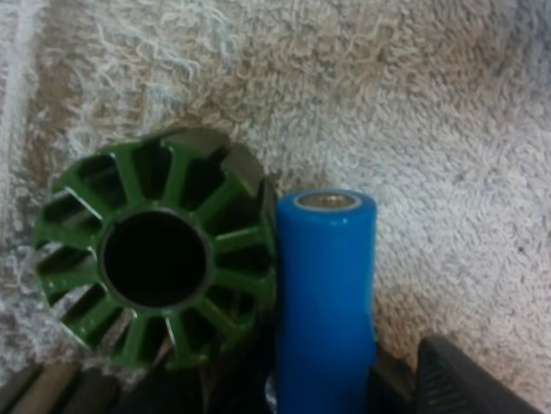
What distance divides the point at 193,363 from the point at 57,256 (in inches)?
1.18

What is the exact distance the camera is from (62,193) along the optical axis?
0.296 feet

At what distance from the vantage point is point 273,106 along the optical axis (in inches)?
4.86

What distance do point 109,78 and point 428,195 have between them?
7.9 centimetres

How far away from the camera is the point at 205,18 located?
11.9cm

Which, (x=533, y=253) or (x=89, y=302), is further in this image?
(x=533, y=253)

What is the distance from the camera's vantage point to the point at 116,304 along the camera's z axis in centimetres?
9.1

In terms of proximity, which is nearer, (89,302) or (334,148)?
(89,302)

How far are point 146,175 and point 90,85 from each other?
44 mm

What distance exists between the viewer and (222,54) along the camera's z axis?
0.121m

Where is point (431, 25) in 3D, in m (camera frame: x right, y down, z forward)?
(0.035, -0.040, 0.120)

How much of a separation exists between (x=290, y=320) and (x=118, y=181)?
0.126ft

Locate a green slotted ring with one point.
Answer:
(154, 260)

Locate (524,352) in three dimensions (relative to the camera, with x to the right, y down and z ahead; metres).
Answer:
(0.064, 0.038, 0.137)

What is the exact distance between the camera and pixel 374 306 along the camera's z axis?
13.4cm

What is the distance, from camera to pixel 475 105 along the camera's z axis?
4.88 inches

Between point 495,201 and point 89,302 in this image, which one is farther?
point 495,201

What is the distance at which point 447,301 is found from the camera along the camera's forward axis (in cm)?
13.4
